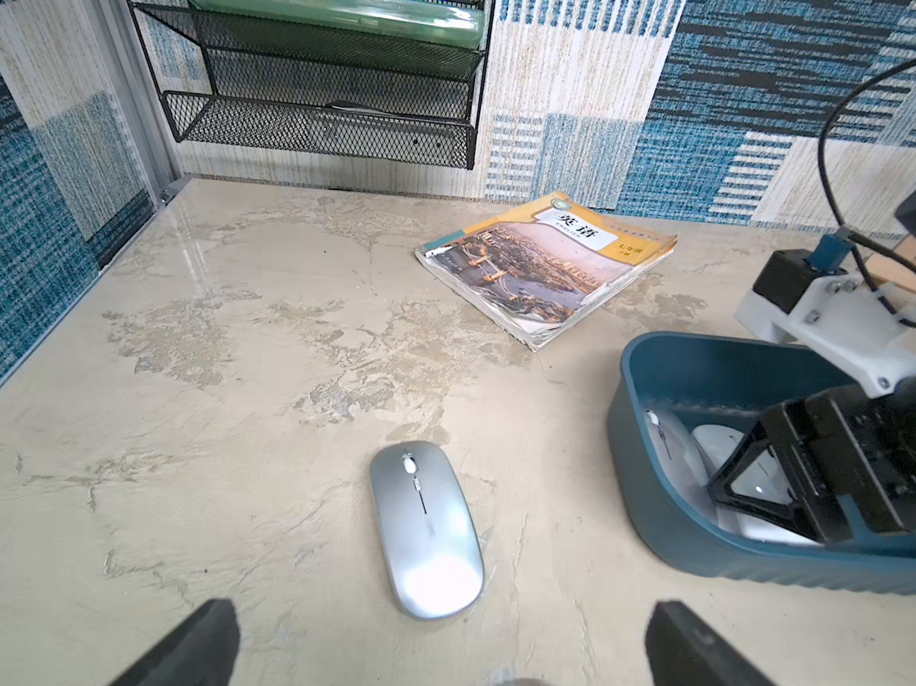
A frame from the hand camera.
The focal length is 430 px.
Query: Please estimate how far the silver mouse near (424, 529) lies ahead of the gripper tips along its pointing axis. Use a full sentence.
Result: The along-axis distance from the fingertips to the silver mouse near (424, 529) works out to 126 mm.
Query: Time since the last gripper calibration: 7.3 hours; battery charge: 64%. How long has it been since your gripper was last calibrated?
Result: It has been 7.3 hours since my gripper was last calibrated.
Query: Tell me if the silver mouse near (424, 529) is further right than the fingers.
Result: no
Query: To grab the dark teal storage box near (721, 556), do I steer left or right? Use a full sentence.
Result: Relative to my fingers, the dark teal storage box near (721, 556) is on my right.
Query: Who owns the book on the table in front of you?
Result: I can't tell who owns the book from what I see.
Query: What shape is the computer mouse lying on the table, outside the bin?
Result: It is an elongated oval with rounded ends.
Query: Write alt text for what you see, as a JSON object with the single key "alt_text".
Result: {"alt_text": "A silver computer mouse and a worn textbook on a marbled beige table, with a robotic gripper reaching into a dark teal bin on the right."}
